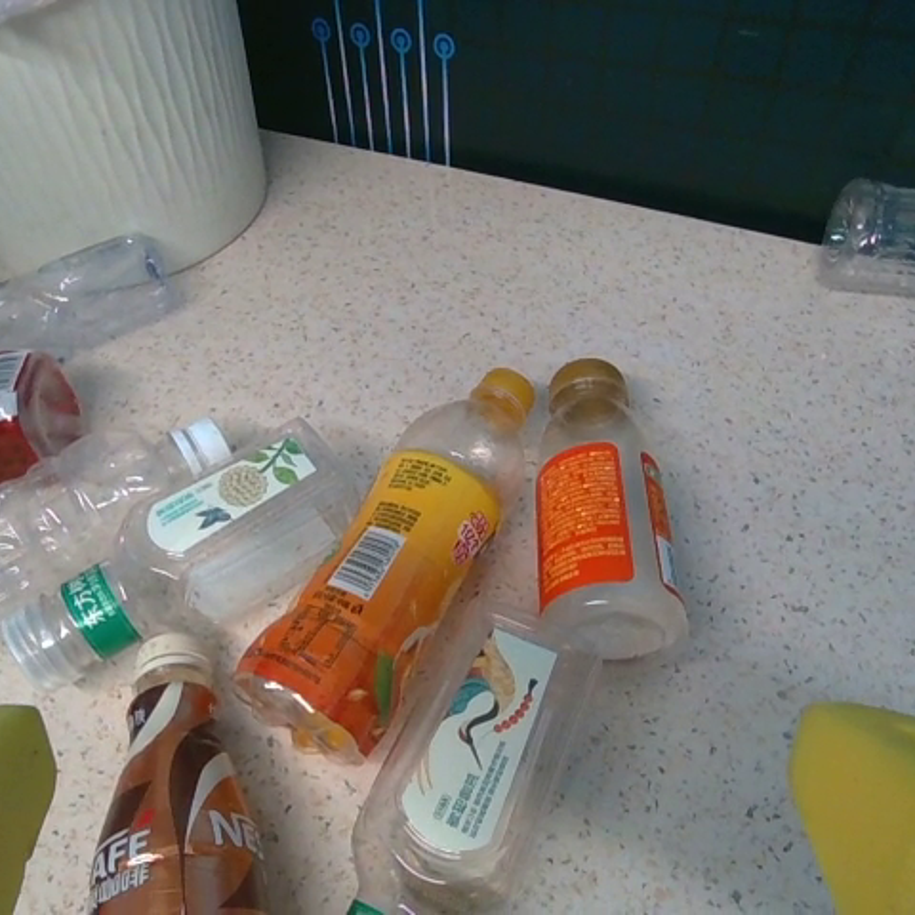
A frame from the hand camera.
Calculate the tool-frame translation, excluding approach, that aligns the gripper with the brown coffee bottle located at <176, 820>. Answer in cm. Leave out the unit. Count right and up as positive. -8.0, -14.6
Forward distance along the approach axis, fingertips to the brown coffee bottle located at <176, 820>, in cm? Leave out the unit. 10.3
